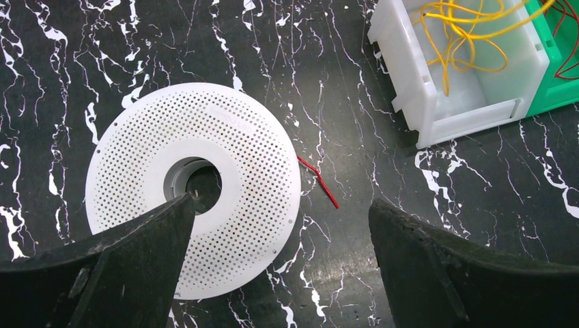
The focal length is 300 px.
Input: For the fingertips, which is closer: the white plastic box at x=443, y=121 or the white perforated spool? Reply in plain English.
Output: My pick is the white perforated spool.
